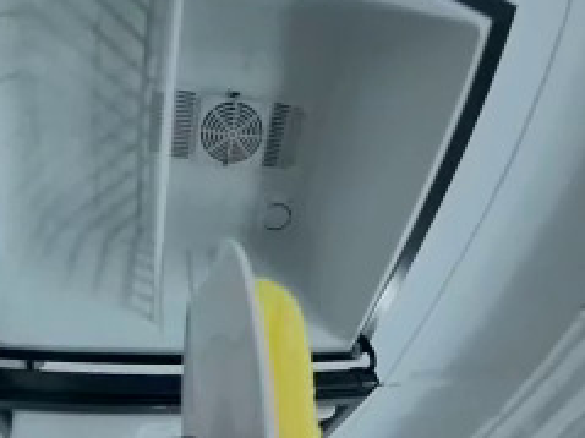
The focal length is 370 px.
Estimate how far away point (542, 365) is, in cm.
140.6
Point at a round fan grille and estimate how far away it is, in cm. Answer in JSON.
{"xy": [231, 128], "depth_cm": 45.2}
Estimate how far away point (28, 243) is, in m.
0.43
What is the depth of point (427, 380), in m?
1.84
